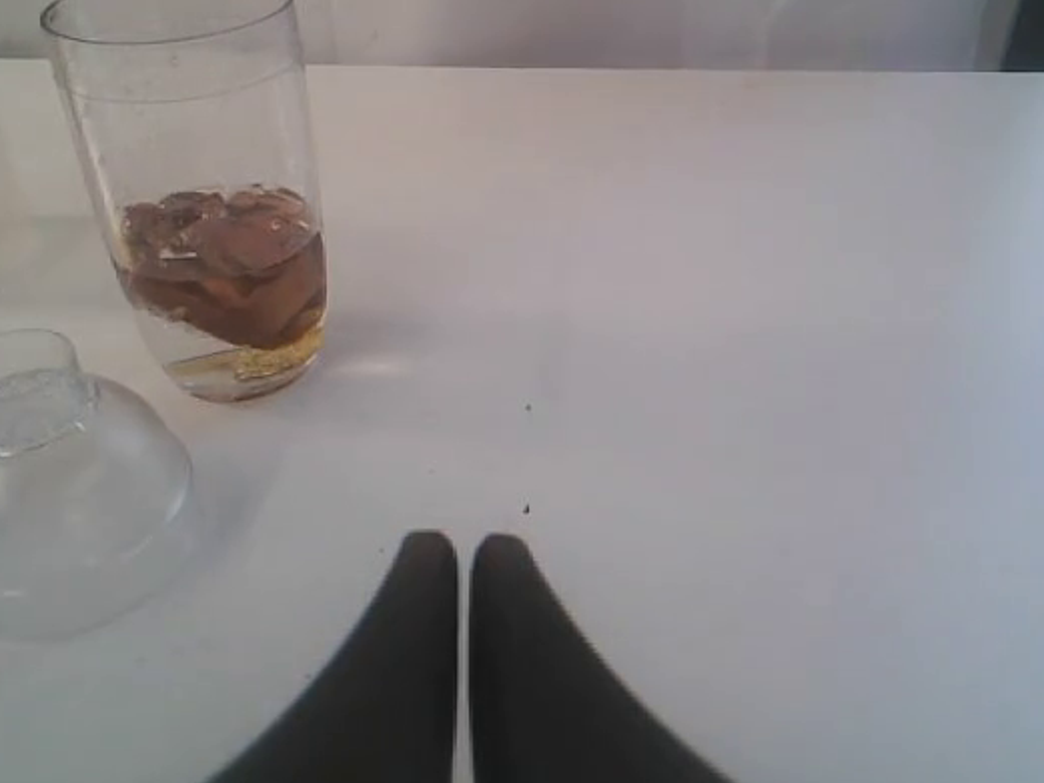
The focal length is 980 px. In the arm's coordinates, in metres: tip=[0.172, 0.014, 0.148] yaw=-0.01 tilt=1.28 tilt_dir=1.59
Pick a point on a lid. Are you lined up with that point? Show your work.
Lid: at (55, 483)
Spot straight below the gripper: below the image
Gap right in the image ≈ -0.130 m
Gap up in the image ≈ 0.149 m
Image right, in the arm's axes = (cos(yaw), sin(yaw)) = (cos(-0.01), sin(-0.01)) = (1.000, -0.010)
Image up, in the arm's axes = (-sin(yaw), cos(yaw)) = (0.010, 1.000)
Move = gap right · image right + gap up · image up = -0.130 · (1.000, -0.010) + 0.149 · (0.010, 1.000) = (-0.129, 0.150) m
Goal = tip + move = (0.172, 0.014) + (-0.129, 0.150) = (0.043, 0.164) m
Length of the move = √((-0.129)² + 0.150²) = 0.198 m
Lined up (within 0.02 m)? 0.198 ≥ 0.02, so no
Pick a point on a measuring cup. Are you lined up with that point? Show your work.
Measuring cup: at (203, 181)
Spot straight below the gripper: below the image
Gap right in the image ≈ -0.090 m
Gap up in the image ≈ 0.239 m
Image right, in the arm's axes = (cos(yaw), sin(yaw)) = (cos(-0.01), sin(-0.01)) = (1.000, -0.010)
Image up, in the arm's axes = (-sin(yaw), cos(yaw)) = (0.010, 1.000)
Move = gap right · image right + gap up · image up = -0.090 · (1.000, -0.010) + 0.239 · (0.010, 1.000) = (-0.088, 0.240) m
Goal = tip + move = (0.172, 0.014) + (-0.088, 0.240) = (0.084, 0.254) m
Length of the move = √((-0.088)² + 0.240²) = 0.256 m
Lined up (within 0.02 m)? 0.256 ≥ 0.02, so no
